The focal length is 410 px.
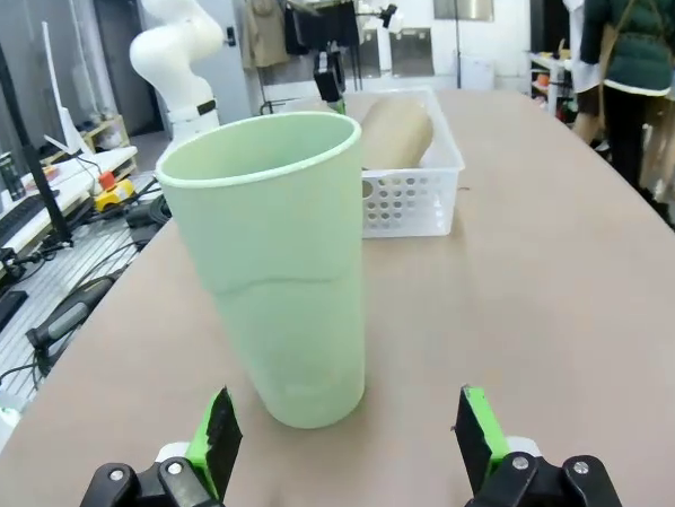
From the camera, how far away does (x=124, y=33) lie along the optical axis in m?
3.780

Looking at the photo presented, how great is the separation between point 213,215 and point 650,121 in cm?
217.3

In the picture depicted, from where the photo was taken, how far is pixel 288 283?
0.151 m

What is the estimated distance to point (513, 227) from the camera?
37.8 centimetres

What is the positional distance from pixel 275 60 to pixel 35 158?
3.393m

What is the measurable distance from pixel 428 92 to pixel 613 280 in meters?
0.352

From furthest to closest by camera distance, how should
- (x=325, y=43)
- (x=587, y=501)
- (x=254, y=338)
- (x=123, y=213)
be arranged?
(x=123, y=213)
(x=325, y=43)
(x=254, y=338)
(x=587, y=501)

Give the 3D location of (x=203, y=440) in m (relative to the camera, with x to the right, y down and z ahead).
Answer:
(-0.038, 0.052, 0.103)

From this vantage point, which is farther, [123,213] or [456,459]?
[123,213]

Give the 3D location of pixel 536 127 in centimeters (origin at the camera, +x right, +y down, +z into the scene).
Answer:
(35.5, -23.0, 65.1)

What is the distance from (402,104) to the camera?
452 mm

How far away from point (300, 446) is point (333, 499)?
1.52 inches

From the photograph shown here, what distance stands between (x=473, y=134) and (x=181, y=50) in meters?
0.601

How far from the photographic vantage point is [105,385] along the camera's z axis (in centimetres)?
26.0

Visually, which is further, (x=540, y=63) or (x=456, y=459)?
(x=540, y=63)

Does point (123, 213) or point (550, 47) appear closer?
point (123, 213)

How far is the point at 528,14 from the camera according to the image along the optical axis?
10.380 ft

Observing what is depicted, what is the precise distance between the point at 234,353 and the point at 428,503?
167 mm

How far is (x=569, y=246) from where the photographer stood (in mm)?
341

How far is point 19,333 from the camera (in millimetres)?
546

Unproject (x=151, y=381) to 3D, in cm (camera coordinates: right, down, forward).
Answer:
(-13.3, 9.0, 26.3)

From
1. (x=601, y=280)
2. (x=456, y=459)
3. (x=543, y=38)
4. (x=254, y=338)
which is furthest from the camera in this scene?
(x=543, y=38)

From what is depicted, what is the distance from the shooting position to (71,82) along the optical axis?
8.740 ft
